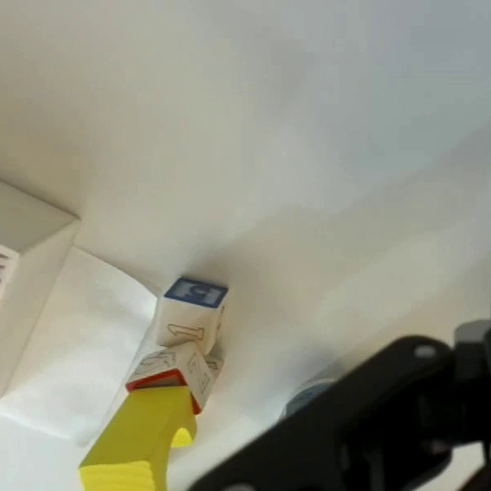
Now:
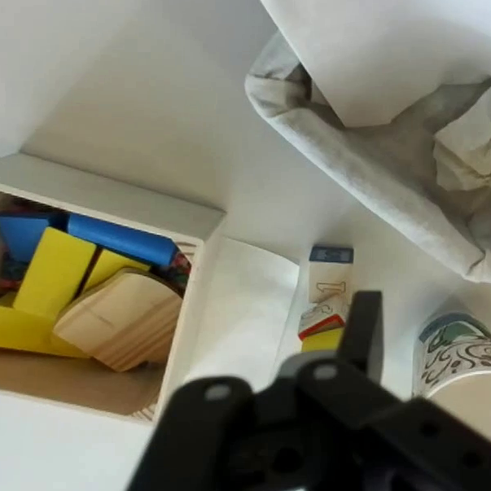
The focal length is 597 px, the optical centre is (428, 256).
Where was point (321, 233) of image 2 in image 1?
[194, 262]
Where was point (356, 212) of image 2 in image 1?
[243, 244]
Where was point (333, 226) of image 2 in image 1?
[211, 257]
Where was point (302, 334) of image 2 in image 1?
[132, 384]
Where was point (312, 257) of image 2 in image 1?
[170, 292]
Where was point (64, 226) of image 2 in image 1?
out of view
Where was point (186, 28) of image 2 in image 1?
out of view
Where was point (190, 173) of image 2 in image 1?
[42, 163]
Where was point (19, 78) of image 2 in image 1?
out of view
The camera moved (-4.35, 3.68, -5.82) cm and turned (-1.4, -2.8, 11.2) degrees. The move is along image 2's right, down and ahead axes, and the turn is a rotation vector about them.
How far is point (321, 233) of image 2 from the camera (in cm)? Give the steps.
Match in image 1: (194, 262)
Lens distortion: small
With the camera's turn undone = (194, 262) rotated by (1.4, 2.8, -11.2) degrees = (231, 289)
Disparity in x = 231 − 321 = -90 px
Pixels from centre = 231 − 428 = -197 px
Depth = (focal length × move right − pixels from centre × move ahead) / disparity = (597 × (-4.35) − (-197) × (-5.82)) / (-90) = (-2596.95 − 1146.54) / (-90) = -3743.49 / (-90) = 41.6 cm
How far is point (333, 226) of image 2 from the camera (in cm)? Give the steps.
Match in image 1: (211, 257)
Lens distortion: small
With the camera's turn undone = (211, 257) rotated by (1.4, 2.8, -11.2) degrees = (246, 281)
Disparity in x = 246 − 333 = -87 px
Pixels from centre = 246 − 428 = -182 px
Depth = (focal length × move right − pixels from centre × move ahead) / disparity = (597 × (-4.35) − (-182) × (-5.82)) / (-87) = (-2596.95 − 1059.24) / (-87) = -3656.19 / (-87) = 42.0 cm
